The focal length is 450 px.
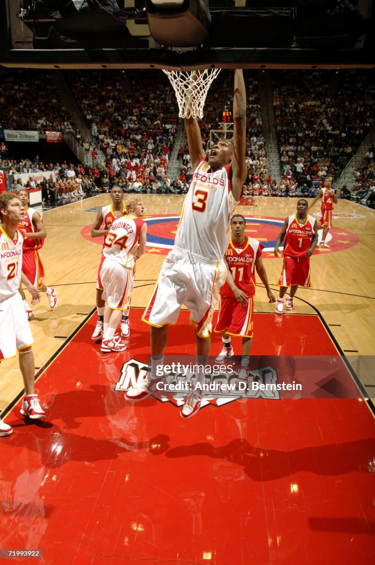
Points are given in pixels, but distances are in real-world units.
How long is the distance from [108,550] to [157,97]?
2879cm

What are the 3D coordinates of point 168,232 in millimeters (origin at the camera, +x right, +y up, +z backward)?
(-530, 1404, -12555)

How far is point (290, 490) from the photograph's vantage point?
10.0ft

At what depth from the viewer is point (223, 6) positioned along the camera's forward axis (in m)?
3.73

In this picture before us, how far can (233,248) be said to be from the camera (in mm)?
4930

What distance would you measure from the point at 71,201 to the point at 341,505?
18273 mm

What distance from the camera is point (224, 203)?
3264 millimetres

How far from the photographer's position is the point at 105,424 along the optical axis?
3771 mm

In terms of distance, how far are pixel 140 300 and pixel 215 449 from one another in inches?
150

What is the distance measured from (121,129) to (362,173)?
45.4 ft

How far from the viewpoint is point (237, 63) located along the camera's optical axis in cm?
359

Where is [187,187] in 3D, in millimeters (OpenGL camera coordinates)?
(14, 4714, -22484)

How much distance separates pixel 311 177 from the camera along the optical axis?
24312 mm

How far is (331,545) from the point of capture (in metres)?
2.62

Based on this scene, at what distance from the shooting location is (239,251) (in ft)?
16.1

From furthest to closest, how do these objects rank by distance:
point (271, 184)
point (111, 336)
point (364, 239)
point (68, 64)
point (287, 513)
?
point (271, 184)
point (364, 239)
point (111, 336)
point (68, 64)
point (287, 513)

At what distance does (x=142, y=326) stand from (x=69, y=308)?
133 cm

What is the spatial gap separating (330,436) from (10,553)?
246 centimetres

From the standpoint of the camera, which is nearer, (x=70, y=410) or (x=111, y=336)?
(x=70, y=410)

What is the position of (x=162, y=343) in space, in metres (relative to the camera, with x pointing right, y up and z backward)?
(-0.19, -0.48, -3.54)

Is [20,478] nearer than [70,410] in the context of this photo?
Yes

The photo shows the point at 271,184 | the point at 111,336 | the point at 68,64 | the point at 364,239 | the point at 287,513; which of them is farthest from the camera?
the point at 271,184

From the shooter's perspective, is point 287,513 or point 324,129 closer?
point 287,513
